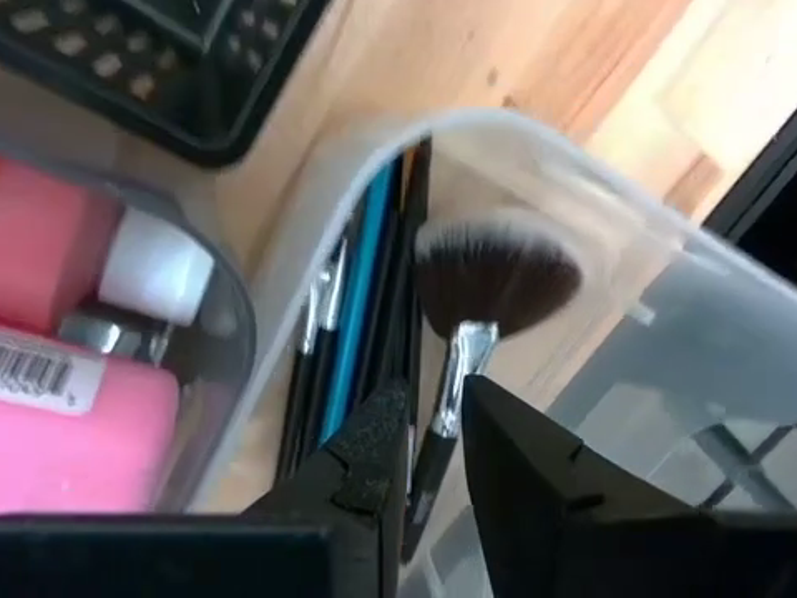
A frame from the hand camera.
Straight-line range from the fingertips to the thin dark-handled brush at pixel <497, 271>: 2.8 inches.
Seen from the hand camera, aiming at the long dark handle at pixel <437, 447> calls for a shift down.
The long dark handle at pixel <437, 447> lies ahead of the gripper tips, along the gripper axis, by 2.7 inches.
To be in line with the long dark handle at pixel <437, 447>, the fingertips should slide 0.3 inches right.
